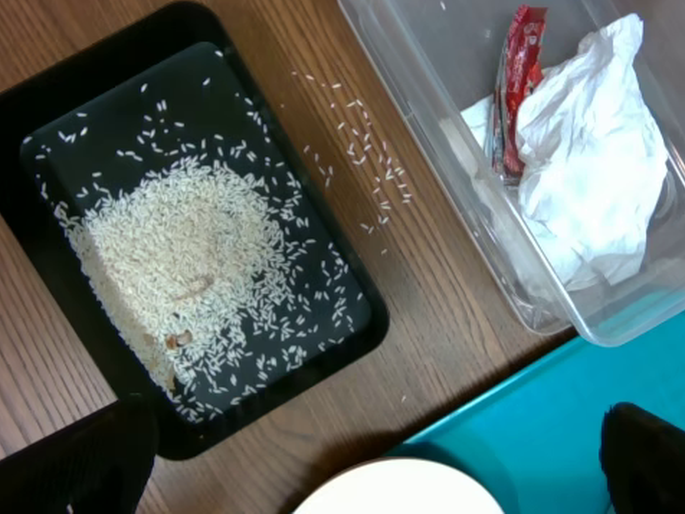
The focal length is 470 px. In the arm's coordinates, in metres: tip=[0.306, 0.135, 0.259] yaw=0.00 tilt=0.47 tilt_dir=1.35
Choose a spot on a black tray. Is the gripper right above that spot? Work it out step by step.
Black tray: at (39, 105)
Going straight down, the gripper lands at: (341, 301)
Gap right in the image ≈ -0.210 m
Gap up in the image ≈ 0.136 m
Image right, in the arm's axes = (cos(yaw), sin(yaw)) = (cos(0.00), sin(0.00)) = (1.000, 0.000)
Image up, in the arm's axes = (-sin(yaw), cos(yaw)) = (0.000, 1.000)
Move = gap right × image right + gap up × image up = -0.210 × (1.000, 0.000) + 0.136 × (0.000, 1.000) = (-0.210, 0.136) m
New position = tip + move = (0.306, 0.135) + (-0.210, 0.136) = (0.096, 0.271) m
Distance to move = √((-0.210)² + 0.136²) = 0.250 m
Lined up (within 0.02 m)? 0.250 ≥ 0.02, so no
